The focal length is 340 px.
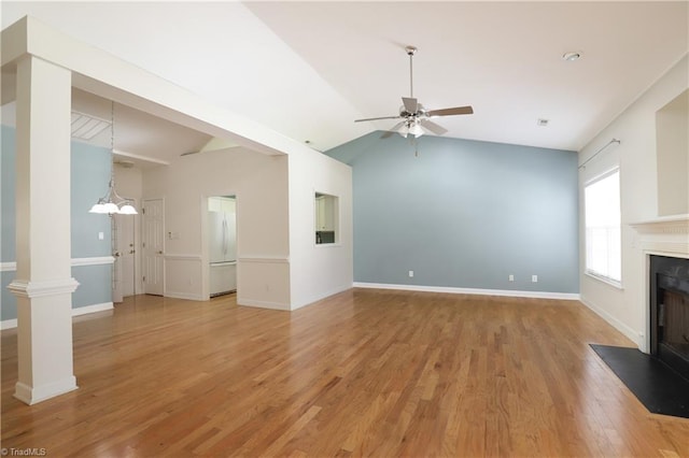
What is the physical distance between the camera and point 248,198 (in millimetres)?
6152

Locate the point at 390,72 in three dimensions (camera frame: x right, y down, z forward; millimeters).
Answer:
(585, -2004, 4297)

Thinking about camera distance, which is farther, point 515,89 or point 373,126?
point 373,126

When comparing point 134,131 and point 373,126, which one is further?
point 373,126

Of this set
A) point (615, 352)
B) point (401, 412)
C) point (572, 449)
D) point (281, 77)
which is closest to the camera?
point (572, 449)

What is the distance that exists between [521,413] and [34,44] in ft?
14.8

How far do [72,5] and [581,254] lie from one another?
25.6ft

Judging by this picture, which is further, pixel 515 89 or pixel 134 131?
pixel 134 131

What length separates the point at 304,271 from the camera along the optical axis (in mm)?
6148

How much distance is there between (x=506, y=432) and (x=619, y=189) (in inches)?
151

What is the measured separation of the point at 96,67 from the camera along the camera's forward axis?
9.56ft

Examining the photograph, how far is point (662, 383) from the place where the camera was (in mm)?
2867

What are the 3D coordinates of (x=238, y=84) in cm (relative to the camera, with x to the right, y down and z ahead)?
(-132, -180, 418)

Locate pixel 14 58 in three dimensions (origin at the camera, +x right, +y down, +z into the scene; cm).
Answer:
(-253, -131, 258)

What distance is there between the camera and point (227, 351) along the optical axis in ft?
12.2

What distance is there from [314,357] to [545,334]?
2.96 metres

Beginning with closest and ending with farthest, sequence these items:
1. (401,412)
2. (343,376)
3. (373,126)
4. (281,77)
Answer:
(401,412), (343,376), (281,77), (373,126)

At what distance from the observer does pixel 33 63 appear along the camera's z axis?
2553 millimetres

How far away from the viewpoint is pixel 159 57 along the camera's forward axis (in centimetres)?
330

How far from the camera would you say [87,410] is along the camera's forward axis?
2469 mm

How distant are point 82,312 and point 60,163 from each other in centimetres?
391

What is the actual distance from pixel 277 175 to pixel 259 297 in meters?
2.18

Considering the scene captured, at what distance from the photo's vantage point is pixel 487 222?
7.02 meters
